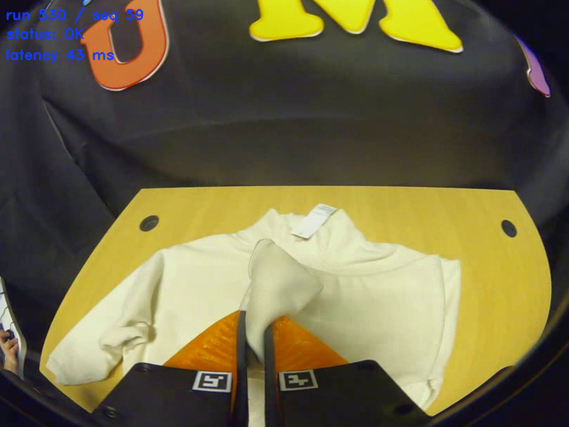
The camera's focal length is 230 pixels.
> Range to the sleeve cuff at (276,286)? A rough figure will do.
roughly 6 inches
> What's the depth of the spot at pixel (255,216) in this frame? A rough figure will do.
roughly 18 inches
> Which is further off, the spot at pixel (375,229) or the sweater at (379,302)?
the spot at pixel (375,229)
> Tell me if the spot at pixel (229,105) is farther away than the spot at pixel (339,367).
yes
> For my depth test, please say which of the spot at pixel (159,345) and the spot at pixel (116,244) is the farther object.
the spot at pixel (116,244)
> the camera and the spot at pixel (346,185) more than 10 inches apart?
yes
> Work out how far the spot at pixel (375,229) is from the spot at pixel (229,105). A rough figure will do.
roughly 15 inches
